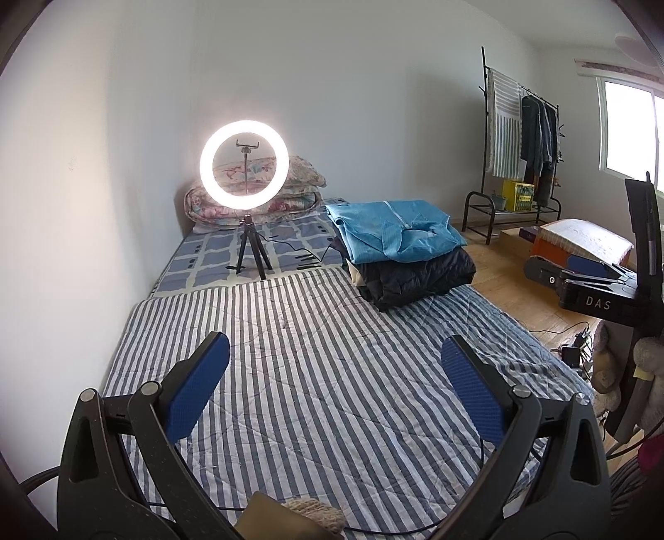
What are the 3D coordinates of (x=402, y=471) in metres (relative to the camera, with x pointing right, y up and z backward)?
(0.095, -0.288, -0.257)

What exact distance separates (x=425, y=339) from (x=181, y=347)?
0.539 meters

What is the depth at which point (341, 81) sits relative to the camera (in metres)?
1.491

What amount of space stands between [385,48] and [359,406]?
2.190 metres

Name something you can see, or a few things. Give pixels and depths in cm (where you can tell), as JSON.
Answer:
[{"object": "folded black padded coat", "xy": [415, 276], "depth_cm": 53.1}, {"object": "tripod", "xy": [244, 166]}, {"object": "striped mattress", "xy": [315, 365], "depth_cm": 45.1}, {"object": "folded blue jacket", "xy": [394, 231], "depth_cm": 59.9}]

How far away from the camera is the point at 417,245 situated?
0.533m

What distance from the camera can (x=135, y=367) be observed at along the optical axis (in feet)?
1.338

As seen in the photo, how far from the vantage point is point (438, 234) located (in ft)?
1.925

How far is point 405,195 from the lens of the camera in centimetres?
202.4

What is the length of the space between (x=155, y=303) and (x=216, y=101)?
1.391m

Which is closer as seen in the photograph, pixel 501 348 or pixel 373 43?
pixel 501 348

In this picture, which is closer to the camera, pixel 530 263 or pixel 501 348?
pixel 530 263

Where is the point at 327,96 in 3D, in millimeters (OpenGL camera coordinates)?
(-42, 1158, -1516)

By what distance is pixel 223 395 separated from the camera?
1.229 feet

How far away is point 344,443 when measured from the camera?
0.306 meters

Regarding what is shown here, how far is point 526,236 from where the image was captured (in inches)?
63.68

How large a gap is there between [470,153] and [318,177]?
1.698m

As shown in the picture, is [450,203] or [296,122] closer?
[296,122]
